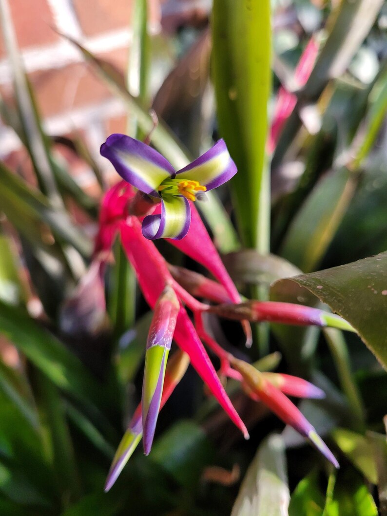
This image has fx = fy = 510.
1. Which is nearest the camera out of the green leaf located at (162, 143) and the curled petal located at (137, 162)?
It's the curled petal.
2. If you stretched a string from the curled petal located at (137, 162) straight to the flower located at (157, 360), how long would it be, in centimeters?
That's roughly 5.5cm.
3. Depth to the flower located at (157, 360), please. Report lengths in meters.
It's roughly 0.143m from the lens.
